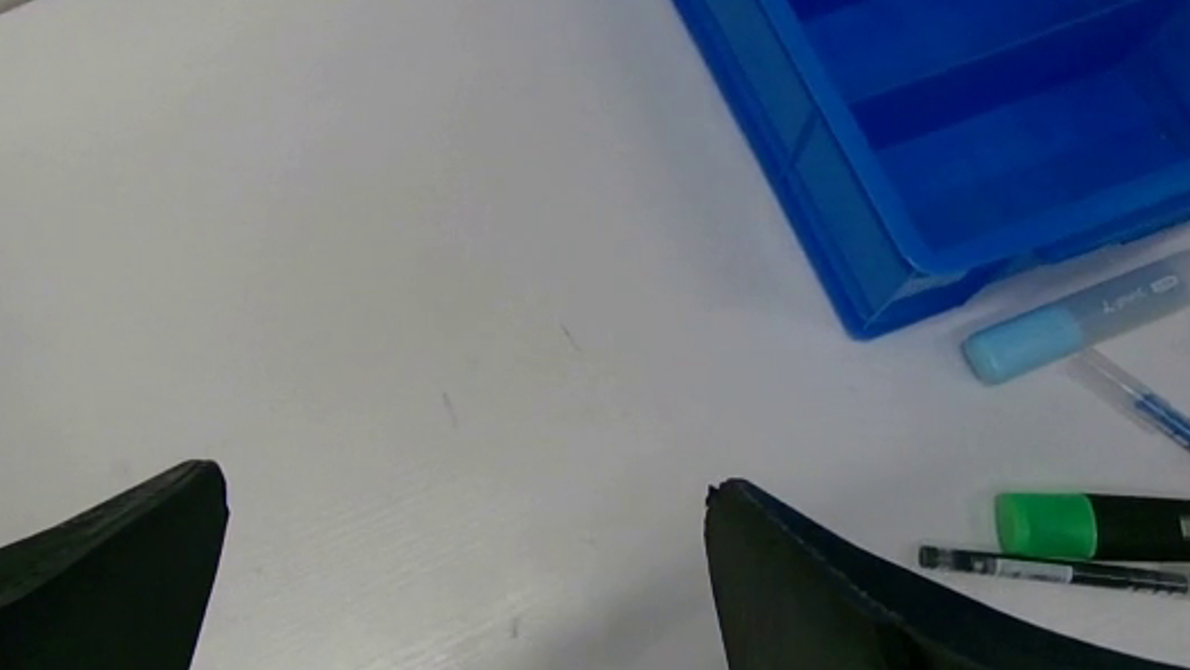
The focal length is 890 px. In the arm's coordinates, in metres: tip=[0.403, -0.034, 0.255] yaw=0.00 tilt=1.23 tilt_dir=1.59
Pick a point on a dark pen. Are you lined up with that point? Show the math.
Dark pen: at (1059, 569)
Going straight down, the gripper lands at: (524, 625)
Gap right in the image ≈ 0.221 m
Gap up in the image ≈ 0.020 m
Image right, in the arm's axes = (cos(yaw), sin(yaw)) = (cos(0.00), sin(0.00)) = (1.000, 0.000)
Image up, in the arm's axes = (-sin(yaw), cos(yaw)) = (0.000, 1.000)
Move = gap right · image right + gap up · image up = 0.221 · (1.000, 0.000) + 0.020 · (0.000, 1.000) = (0.221, 0.020) m
New position = tip + move = (0.403, -0.034) + (0.221, 0.020) = (0.624, -0.014) m
Length of the move = √(0.221² + 0.020²) = 0.222 m
Lined up (within 0.02 m)? 0.222 ≥ 0.02, so no
